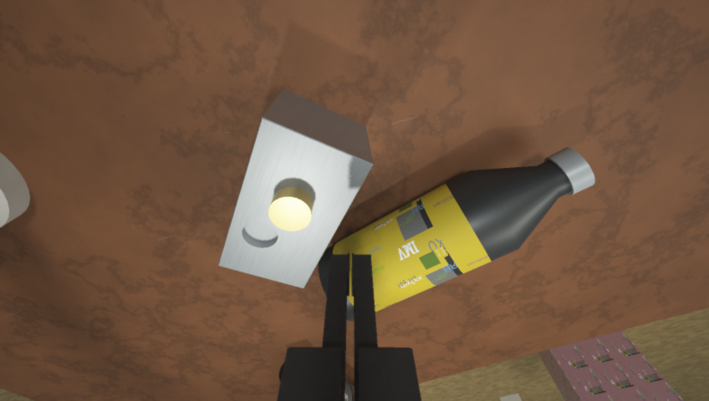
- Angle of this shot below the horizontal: 56 deg
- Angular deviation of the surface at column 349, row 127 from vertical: 0 deg
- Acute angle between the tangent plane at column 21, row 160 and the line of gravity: 90 deg
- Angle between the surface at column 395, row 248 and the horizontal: 52 deg
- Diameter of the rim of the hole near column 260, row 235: 0.9 inches
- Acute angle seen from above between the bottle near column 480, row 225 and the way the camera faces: 59 deg
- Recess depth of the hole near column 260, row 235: 0.2 inches
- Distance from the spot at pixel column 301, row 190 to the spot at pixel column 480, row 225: 4.5 inches
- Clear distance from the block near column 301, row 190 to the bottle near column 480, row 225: 0.3 inches
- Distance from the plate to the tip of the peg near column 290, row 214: 0.4 inches
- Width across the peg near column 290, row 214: 0.9 inches
